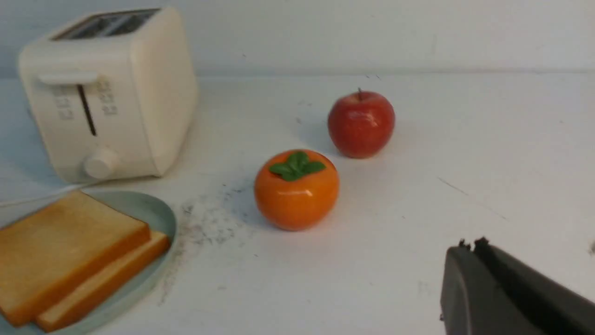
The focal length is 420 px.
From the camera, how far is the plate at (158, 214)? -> 42.8 cm
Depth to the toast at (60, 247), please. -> 35.2 cm
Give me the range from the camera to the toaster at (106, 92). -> 42.3 cm
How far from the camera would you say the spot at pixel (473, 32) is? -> 72.3 cm
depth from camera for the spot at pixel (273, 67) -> 80.9 cm
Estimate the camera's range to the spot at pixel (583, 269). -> 34.1 cm
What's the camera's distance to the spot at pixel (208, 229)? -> 42.1 cm
